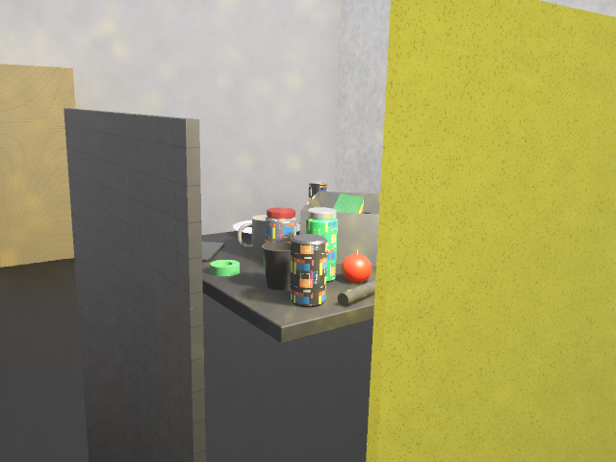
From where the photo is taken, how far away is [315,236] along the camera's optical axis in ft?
3.34

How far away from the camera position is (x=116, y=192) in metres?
1.02

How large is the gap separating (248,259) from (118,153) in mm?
426

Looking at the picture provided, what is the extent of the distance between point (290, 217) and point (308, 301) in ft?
0.92

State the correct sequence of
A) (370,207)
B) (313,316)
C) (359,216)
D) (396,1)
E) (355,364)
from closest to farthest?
(396,1) → (313,316) → (359,216) → (370,207) → (355,364)

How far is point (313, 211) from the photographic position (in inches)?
43.99

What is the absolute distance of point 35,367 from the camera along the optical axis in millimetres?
2562

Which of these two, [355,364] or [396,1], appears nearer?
[396,1]

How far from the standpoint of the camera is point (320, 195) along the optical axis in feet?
5.12

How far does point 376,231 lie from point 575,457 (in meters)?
0.60

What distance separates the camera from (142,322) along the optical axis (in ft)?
3.21

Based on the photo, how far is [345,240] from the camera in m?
1.27

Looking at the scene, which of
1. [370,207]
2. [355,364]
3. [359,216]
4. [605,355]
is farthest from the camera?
[355,364]

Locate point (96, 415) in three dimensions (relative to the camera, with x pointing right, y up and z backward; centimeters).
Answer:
(-50.9, -44.4, -134.4)

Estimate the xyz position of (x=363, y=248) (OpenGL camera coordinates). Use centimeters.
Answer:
(12.6, -4.1, -126.9)

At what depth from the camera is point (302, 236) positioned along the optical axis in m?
1.02

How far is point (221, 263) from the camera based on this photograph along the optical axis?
1211 millimetres

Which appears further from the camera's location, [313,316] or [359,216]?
[359,216]

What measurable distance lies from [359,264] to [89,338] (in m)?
0.67

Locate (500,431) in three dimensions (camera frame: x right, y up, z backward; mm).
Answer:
(311, -325, -903)

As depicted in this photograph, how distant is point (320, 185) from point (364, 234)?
413 millimetres

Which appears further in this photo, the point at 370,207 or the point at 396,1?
the point at 370,207

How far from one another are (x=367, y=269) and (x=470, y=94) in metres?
0.50
